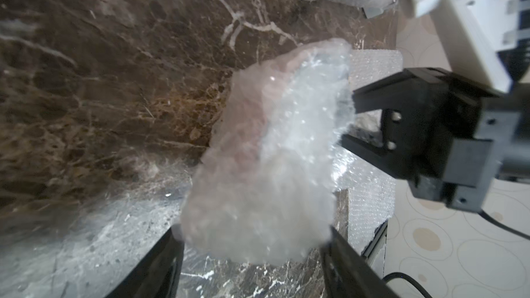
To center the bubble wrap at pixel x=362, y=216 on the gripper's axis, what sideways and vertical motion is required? 0.238 metres right, 0.262 metres down.
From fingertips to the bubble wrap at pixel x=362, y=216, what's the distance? 0.418 metres.
